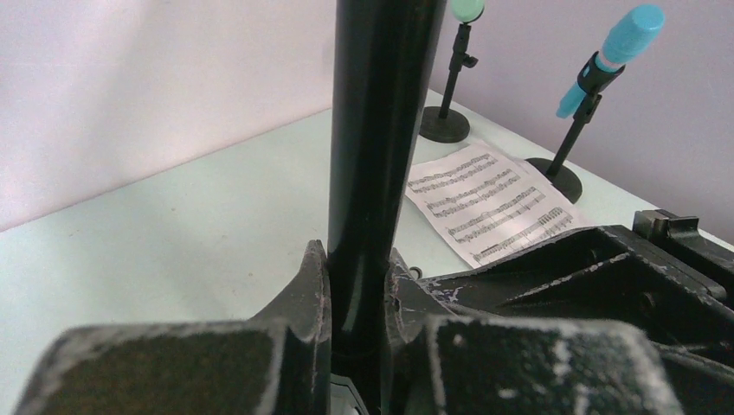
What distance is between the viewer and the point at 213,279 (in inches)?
17.22

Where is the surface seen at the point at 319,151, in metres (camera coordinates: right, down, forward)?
(-0.084, -0.098, 0.637)

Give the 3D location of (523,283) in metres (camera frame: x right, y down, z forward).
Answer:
(0.059, 0.029, 0.142)

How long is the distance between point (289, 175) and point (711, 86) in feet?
2.11

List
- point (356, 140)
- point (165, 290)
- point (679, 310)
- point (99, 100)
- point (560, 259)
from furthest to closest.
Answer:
1. point (99, 100)
2. point (165, 290)
3. point (560, 259)
4. point (679, 310)
5. point (356, 140)

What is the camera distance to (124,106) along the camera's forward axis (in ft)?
1.58

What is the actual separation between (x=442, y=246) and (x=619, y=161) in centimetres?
42.0

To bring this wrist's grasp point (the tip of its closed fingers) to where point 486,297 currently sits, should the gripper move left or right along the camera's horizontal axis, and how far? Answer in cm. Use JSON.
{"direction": "right", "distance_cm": 4.4}

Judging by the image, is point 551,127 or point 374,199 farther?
point 551,127

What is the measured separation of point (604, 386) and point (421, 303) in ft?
0.19

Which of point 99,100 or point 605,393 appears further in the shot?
point 99,100

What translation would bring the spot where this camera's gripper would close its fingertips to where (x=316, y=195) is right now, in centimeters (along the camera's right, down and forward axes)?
(-7.7, -3.7, 40.7)

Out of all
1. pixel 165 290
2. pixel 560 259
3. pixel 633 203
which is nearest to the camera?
pixel 560 259

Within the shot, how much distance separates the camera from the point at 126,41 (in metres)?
0.45

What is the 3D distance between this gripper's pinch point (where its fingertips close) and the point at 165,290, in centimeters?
36.4

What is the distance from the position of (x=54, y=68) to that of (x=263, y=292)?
1.124ft

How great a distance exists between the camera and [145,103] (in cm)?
49.8

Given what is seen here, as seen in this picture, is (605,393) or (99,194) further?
(99,194)

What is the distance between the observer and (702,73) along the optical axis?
0.55m

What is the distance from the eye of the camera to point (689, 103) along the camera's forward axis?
57.0cm

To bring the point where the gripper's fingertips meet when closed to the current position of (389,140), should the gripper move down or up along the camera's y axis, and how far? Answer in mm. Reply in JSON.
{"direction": "up", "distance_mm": 32}

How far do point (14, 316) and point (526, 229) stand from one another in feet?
2.05

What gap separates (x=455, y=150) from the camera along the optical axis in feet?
2.23

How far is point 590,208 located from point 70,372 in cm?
68.4

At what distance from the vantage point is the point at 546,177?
61.3 cm

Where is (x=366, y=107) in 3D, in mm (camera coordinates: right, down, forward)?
(0, -20, 74)

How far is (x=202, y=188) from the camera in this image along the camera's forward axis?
54.4 centimetres
